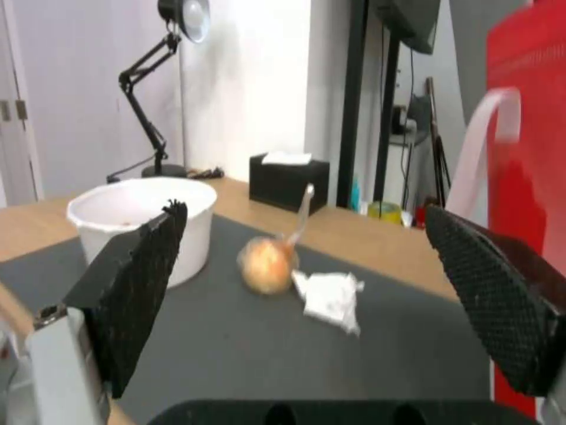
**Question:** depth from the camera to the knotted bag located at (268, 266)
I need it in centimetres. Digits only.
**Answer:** 45.2

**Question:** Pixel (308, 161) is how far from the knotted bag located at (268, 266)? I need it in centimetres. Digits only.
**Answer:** 36.9

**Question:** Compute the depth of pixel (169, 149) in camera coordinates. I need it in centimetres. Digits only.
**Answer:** 112.8

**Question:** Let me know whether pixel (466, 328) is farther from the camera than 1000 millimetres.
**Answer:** No.

